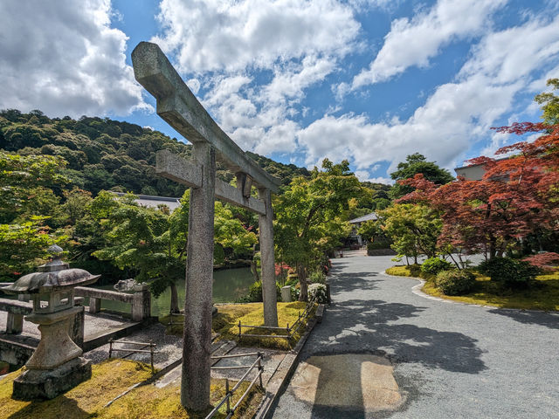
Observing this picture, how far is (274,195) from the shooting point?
10.6 meters

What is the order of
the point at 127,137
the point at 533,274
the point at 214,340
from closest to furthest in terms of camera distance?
the point at 214,340 < the point at 533,274 < the point at 127,137

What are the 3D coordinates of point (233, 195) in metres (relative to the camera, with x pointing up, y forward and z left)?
(0.33, 5.88, 1.13)

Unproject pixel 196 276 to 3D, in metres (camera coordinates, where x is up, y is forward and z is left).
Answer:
(-1.12, 3.98, 1.38)

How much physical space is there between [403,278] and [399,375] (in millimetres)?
12712

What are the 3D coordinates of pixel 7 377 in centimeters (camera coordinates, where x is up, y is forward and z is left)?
(-389, 552, 630)

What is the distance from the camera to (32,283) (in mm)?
4562

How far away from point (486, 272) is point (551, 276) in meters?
2.88

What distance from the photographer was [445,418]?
3.87m

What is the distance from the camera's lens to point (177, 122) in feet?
12.7

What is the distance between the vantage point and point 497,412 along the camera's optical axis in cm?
393

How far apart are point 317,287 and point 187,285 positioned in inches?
322

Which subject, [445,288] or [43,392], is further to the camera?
[445,288]

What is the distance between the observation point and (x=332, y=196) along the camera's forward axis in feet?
32.0

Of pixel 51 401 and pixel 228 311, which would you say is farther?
pixel 228 311

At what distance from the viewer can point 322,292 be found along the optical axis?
11.1 metres

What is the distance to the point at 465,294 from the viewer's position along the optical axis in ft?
35.7

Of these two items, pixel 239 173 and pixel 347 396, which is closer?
pixel 347 396

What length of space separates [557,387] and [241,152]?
796cm

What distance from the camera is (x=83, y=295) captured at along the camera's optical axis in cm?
1042

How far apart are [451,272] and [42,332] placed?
14491 millimetres

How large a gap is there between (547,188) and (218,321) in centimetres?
1357

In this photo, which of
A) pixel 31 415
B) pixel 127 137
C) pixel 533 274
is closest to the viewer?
pixel 31 415
